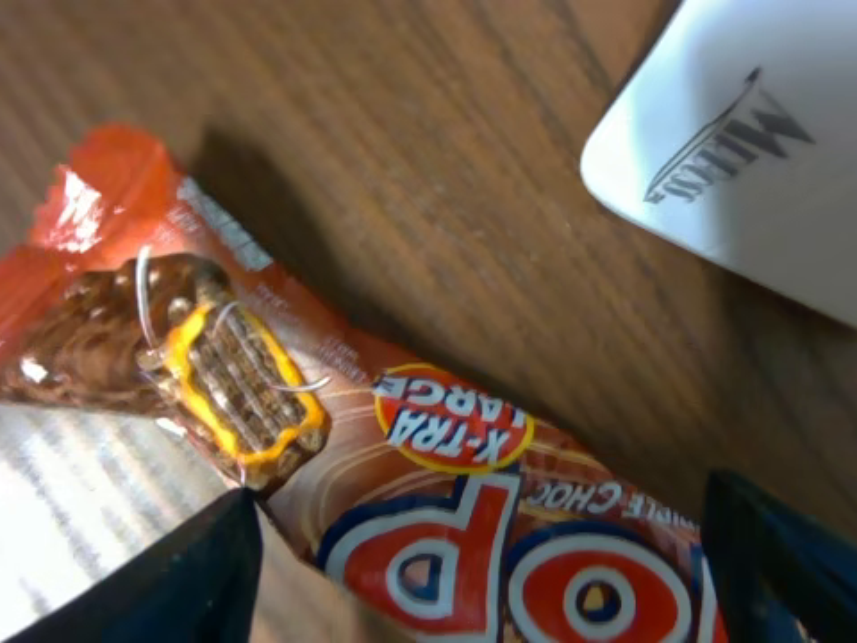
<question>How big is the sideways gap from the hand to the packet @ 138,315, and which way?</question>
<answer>left: 4.9 centimetres</answer>
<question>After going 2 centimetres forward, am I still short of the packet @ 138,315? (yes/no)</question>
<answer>no</answer>
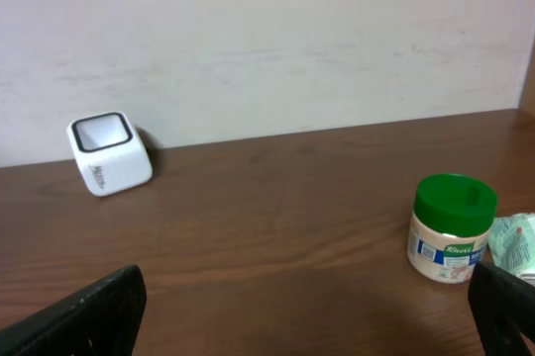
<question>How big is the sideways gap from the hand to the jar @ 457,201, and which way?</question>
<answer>right: 12.6 centimetres</answer>
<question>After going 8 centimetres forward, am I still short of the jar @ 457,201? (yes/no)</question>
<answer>yes</answer>
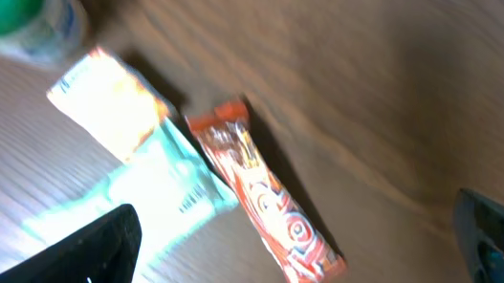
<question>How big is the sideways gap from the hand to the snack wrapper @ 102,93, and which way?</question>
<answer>left: 13.8 centimetres</answer>
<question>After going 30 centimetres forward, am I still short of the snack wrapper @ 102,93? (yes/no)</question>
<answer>no</answer>
